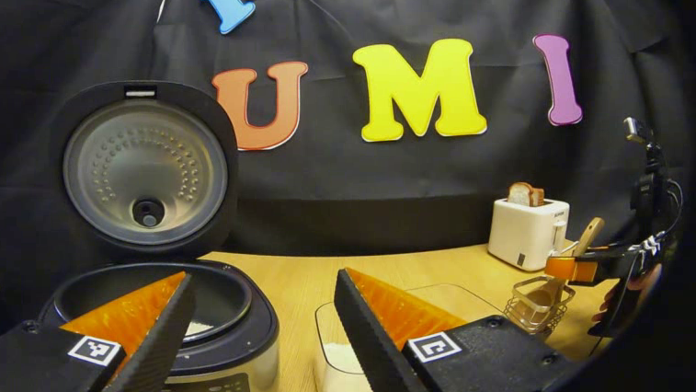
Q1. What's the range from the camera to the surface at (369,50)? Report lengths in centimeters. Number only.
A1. 68.4

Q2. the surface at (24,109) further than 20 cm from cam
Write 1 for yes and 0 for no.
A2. 1

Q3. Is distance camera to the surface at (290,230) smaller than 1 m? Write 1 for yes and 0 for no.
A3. 1

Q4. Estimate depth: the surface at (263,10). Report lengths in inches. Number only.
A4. 28.5

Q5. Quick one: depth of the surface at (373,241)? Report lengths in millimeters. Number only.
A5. 775

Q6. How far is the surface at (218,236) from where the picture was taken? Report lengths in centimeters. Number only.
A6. 33.5

